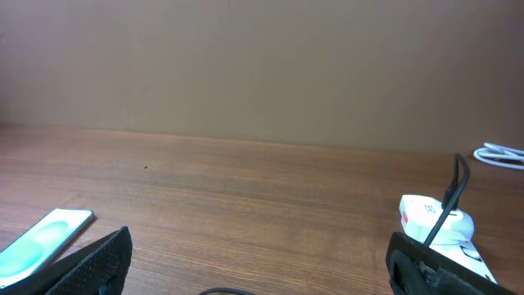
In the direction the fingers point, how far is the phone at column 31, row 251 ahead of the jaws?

Around 17.4 centimetres forward.

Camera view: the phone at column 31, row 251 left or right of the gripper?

Left, as far as I can tell.

